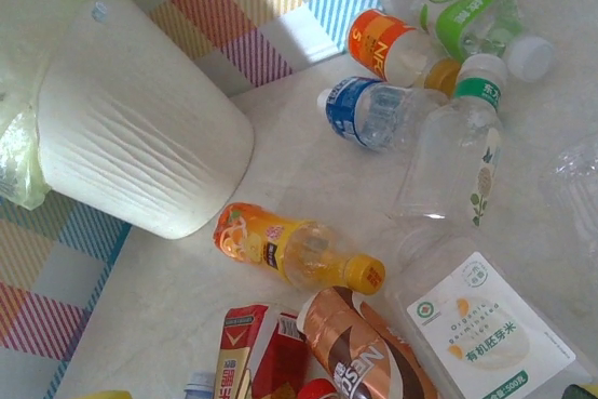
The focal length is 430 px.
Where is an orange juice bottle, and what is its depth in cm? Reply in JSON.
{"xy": [291, 249], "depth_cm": 36.8}
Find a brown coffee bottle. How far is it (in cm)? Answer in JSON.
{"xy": [378, 378], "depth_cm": 27.2}
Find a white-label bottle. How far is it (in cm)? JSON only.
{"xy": [490, 335], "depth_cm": 24.4}
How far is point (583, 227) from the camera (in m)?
0.289
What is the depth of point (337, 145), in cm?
48.7
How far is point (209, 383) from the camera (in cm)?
39.4
